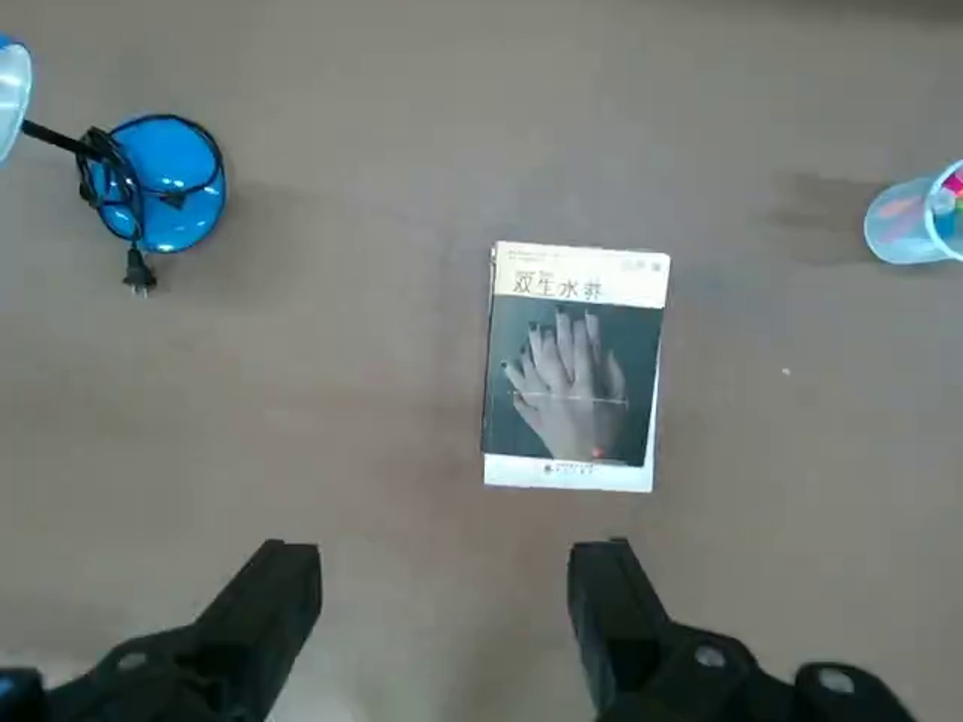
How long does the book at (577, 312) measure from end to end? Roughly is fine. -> approx. 24 centimetres
